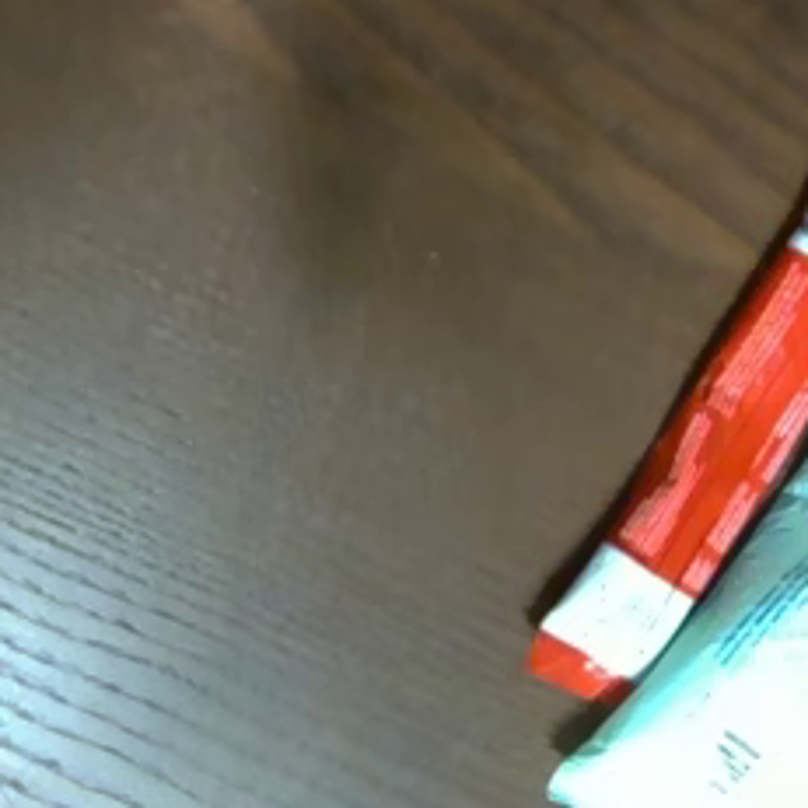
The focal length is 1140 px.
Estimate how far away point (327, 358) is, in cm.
25.9
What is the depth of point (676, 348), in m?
0.274
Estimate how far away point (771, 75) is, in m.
0.275
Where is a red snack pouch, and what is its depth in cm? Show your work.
Position in the image: (743, 414)
Edge pixels: (693, 385), (795, 446)
Size in pixels = sqrt((795 - 693)^2 + (446 - 385)^2) = 119 px
True size ≈ 2.8 cm
Depth = focal length * true size / size in pixels = 1140 * 2.8 / 119 = 26.8 cm
